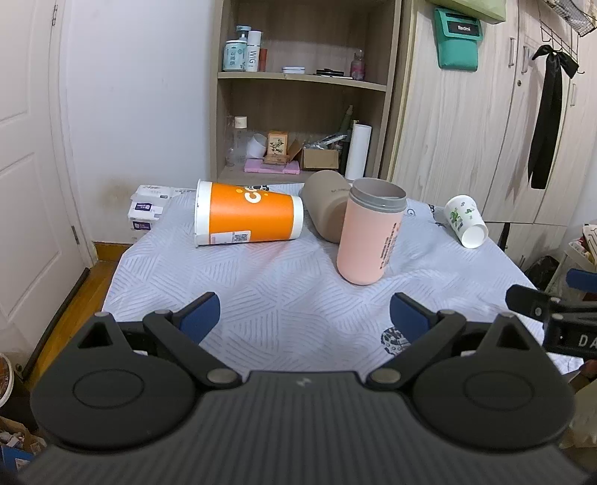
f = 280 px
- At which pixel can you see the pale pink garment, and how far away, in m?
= Not in the image
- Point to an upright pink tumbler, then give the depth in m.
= column 368, row 233, 0.273 meters
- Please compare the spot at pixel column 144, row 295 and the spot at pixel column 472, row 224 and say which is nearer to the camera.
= spot at pixel column 144, row 295
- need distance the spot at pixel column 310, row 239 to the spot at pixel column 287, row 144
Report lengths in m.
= 0.688
